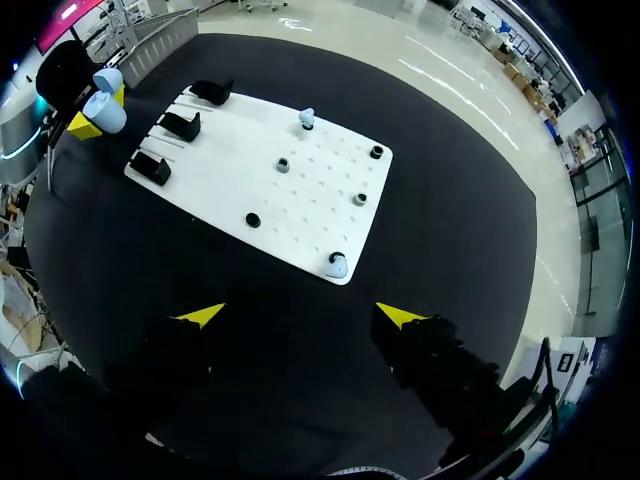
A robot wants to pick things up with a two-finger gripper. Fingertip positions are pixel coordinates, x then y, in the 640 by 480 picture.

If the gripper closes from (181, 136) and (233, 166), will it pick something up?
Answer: No

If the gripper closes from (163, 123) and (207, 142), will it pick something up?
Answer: Yes

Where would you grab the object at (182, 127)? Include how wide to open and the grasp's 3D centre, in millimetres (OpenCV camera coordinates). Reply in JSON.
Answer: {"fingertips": [[162, 147], [192, 112]], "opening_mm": 57, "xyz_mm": [-155, -124, 194]}

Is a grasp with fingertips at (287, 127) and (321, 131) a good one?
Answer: Yes

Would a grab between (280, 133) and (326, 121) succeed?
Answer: Yes

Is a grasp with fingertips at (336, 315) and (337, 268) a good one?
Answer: No

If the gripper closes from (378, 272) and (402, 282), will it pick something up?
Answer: No

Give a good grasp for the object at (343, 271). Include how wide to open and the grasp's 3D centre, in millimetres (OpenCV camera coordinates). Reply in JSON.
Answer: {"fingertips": [[320, 261], [349, 273]], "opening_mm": 28, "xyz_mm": [23, 29, 182]}

